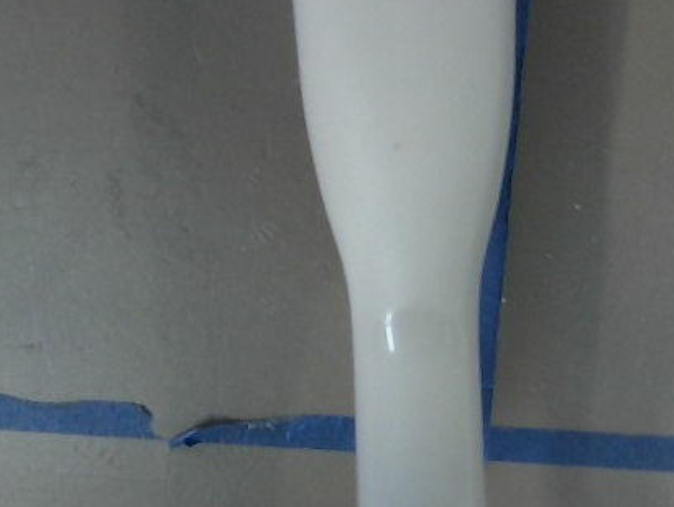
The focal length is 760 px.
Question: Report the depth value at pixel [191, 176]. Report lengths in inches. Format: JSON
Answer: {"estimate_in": 7.5}

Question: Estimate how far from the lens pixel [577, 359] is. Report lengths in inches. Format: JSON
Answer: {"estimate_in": 7.6}

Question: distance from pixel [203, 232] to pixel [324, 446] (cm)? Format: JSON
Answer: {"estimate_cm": 6.4}

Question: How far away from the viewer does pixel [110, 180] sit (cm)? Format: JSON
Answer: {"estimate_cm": 19.1}

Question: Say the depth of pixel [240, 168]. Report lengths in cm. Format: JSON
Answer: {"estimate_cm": 18.9}

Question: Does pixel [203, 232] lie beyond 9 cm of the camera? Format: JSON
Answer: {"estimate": true}

